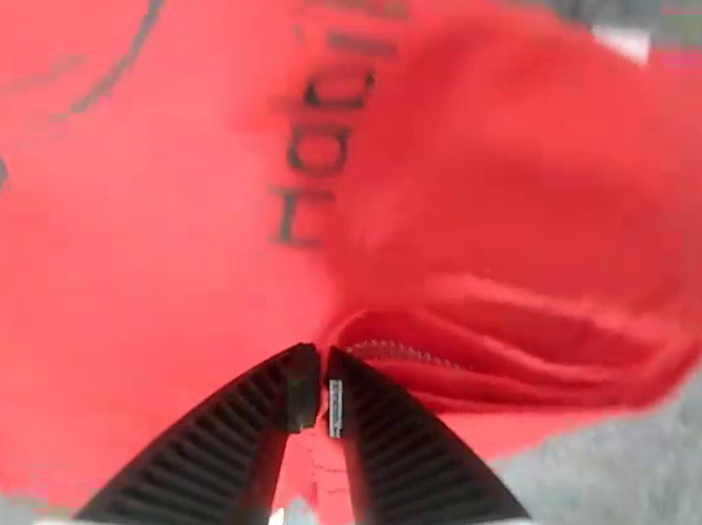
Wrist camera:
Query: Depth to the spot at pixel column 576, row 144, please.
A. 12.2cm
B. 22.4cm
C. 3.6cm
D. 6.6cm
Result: A
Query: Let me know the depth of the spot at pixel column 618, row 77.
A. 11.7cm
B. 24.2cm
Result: A
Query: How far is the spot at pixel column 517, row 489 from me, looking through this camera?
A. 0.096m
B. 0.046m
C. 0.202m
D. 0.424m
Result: C
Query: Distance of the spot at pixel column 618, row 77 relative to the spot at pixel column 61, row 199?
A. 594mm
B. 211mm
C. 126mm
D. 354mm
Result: C
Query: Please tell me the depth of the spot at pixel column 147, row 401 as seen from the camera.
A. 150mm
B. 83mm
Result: A
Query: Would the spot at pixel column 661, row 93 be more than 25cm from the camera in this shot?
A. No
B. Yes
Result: A
